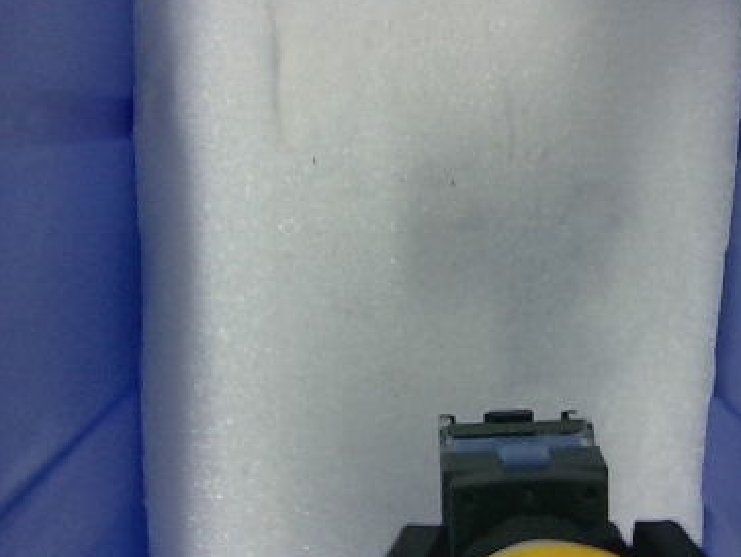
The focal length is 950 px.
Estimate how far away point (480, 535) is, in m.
0.158
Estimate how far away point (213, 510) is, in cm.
27.4
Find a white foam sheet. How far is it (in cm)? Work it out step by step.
Pixel: (437, 146)
Endpoints: (144, 298), (717, 298)
Span in the image = 717 - 144 = 573 px
Actual span ≈ 16.6 cm
Distance = focal length · actual span / span in the image = 950 · 16.6 / 573 = 27.5 cm
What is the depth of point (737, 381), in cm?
26.8
